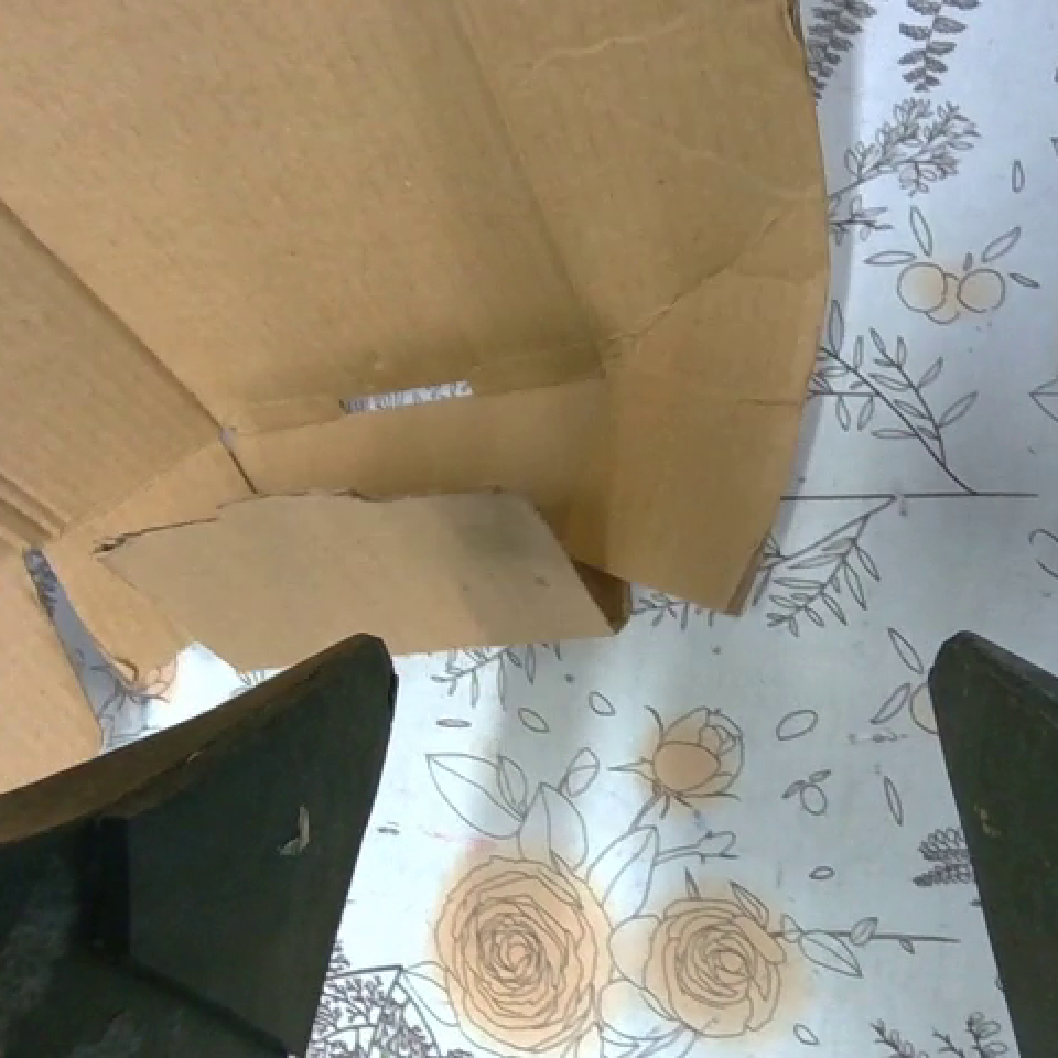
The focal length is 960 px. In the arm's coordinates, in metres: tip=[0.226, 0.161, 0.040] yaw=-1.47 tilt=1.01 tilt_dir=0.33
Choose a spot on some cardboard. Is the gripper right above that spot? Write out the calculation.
Cardboard: at (122, 230)
Spot straight below the gripper: (728, 651)
Error right in the picture: about -0.099 m
Error up in the picture: about 0.077 m
Picture right, in the arm's axes = (cos(yaw), sin(yaw)) = (cos(-1.47), sin(-1.47)) = (0.101, -0.995)
Picture up, in the arm's axes = (-sin(yaw), cos(yaw)) = (0.995, 0.101)
Move = error right * picture right + error up * picture up = -0.099 * (0.101, -0.995) + 0.077 * (0.995, 0.101) = (0.067, 0.106) m
New position = tip + move = (0.226, 0.161) + (0.067, 0.106) = (0.293, 0.267) m
Length of the move = sqrt(0.067^2 + 0.106^2) = 0.125 m
Lined up (within 0.02 m)? 0.125 >= 0.02, so no
